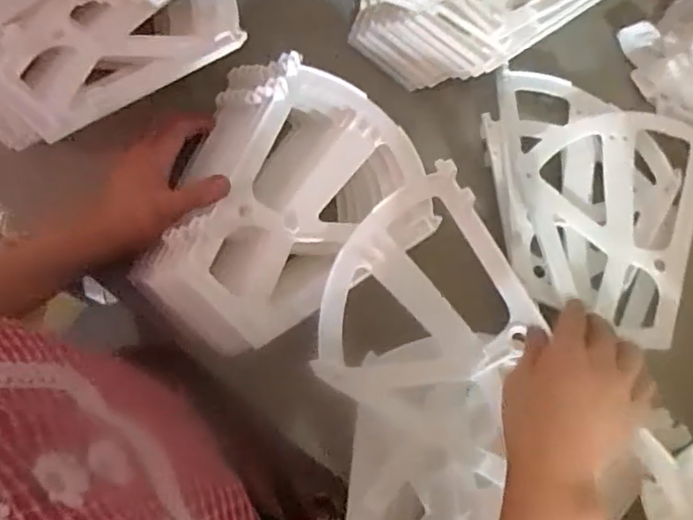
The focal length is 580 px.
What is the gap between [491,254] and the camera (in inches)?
19.80

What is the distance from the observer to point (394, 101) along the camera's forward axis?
0.64 metres

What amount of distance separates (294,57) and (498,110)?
0.713 ft

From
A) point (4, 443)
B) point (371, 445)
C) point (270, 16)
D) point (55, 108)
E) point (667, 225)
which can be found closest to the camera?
point (4, 443)

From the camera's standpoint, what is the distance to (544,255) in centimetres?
56.9

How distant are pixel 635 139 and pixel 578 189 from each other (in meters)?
0.09

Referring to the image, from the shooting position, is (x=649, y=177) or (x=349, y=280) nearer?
(x=349, y=280)

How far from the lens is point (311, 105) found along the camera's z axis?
58.8 centimetres

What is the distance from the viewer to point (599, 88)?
2.191ft

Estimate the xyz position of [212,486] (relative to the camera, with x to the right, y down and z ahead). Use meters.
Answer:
(-0.083, 0.140, 0.359)

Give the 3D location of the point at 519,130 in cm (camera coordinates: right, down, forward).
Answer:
(17.9, -13.4, 59.6)

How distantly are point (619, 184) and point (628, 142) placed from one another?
0.05 m

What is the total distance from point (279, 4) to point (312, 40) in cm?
5.8

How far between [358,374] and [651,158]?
391 millimetres

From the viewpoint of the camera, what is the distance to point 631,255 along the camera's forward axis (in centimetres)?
56.9

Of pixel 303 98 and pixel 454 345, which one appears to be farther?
pixel 303 98

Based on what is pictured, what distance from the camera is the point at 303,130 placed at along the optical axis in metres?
0.59

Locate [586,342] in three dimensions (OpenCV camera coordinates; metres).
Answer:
(0.171, 0.059, 0.411)

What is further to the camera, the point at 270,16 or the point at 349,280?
the point at 270,16

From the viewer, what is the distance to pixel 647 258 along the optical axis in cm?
56.9

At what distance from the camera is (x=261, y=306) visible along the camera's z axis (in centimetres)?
50.5

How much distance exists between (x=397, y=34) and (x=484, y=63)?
104 millimetres

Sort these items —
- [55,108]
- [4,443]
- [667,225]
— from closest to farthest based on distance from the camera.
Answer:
[4,443]
[55,108]
[667,225]
